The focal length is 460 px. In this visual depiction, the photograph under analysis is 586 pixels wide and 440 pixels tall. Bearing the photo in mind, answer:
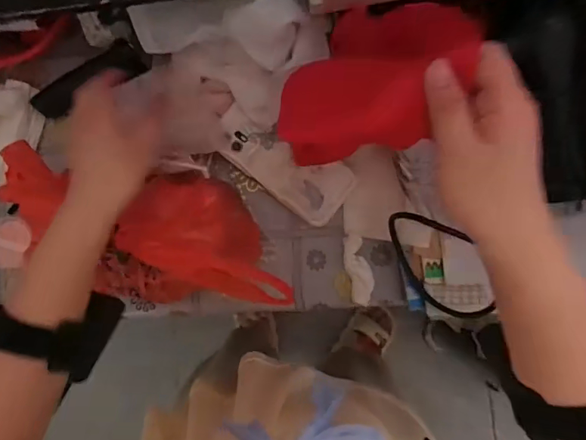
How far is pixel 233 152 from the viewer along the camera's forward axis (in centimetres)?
50.9

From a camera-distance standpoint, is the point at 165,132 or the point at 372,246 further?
the point at 372,246

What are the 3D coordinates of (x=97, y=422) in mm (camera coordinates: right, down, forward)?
(-514, 532, 1174)

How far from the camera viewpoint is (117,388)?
121.2 cm

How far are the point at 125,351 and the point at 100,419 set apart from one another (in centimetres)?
17.6

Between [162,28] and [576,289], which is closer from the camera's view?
[576,289]

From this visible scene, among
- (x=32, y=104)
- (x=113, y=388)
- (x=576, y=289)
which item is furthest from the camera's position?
(x=113, y=388)

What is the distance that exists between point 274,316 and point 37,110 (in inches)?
34.33

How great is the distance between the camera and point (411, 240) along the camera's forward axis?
0.50 m

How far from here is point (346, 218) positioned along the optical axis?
532 millimetres

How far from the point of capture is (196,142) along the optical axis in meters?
0.50

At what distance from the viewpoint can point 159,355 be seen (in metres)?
1.26

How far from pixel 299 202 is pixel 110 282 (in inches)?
8.85

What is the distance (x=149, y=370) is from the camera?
125.0cm

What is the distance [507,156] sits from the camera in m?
0.25

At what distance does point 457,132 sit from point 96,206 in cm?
24.8

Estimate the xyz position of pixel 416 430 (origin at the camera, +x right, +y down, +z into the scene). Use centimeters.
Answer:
(11.8, 20.5, 47.0)

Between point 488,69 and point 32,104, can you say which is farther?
point 32,104

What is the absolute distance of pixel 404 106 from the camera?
0.921 feet

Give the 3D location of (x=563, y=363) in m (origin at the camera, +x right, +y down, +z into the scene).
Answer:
(0.144, 0.076, 0.265)

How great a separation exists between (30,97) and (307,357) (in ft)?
3.13

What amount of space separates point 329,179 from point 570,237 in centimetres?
25.3

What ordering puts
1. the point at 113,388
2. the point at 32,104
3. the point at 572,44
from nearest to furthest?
the point at 572,44 < the point at 32,104 < the point at 113,388
